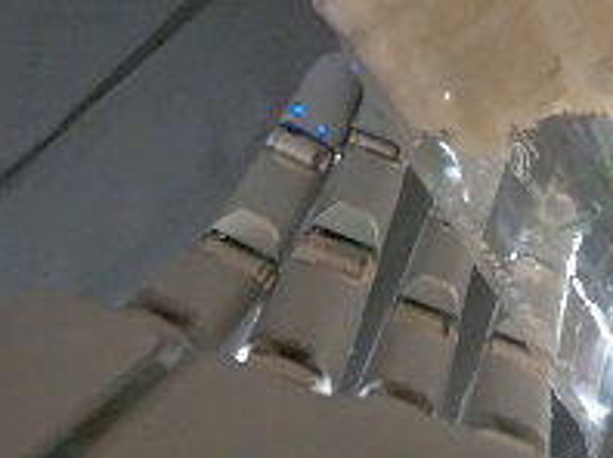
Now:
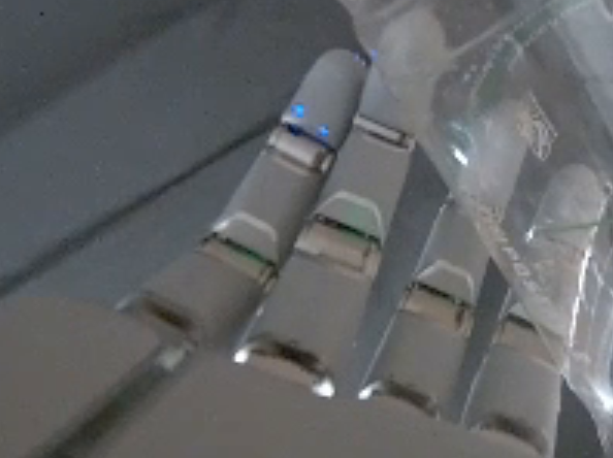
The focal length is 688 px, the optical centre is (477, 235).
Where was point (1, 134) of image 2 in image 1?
out of view
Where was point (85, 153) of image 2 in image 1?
out of view
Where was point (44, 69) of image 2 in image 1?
out of view
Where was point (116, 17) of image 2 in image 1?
out of view
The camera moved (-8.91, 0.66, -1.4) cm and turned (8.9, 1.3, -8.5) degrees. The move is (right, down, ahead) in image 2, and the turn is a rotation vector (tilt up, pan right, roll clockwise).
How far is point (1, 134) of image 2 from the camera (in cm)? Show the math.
Match in image 1: out of view, so can't triangulate
Depth by eye ≈ 44.4 cm
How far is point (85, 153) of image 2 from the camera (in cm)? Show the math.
Match in image 1: out of view, so can't triangulate
Depth by eye ≈ 46.6 cm
